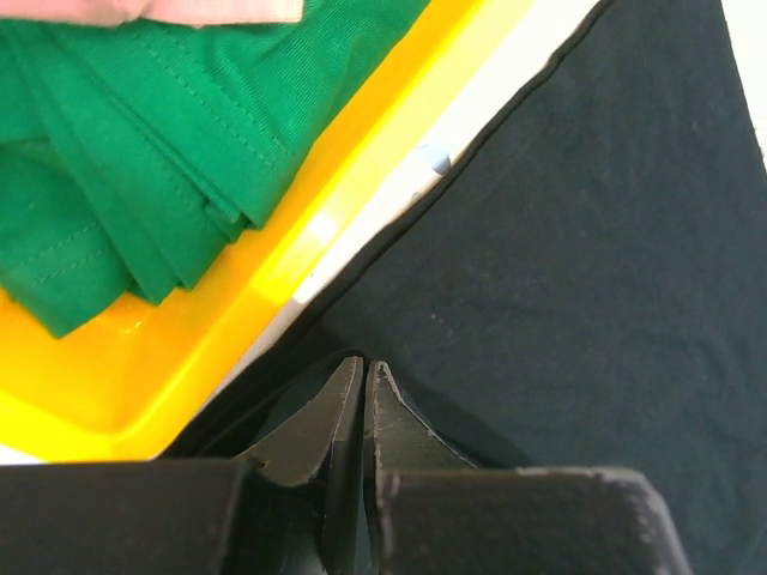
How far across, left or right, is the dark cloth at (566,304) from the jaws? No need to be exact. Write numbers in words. right by ten centimetres
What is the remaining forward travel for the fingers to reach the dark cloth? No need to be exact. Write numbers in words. eight centimetres
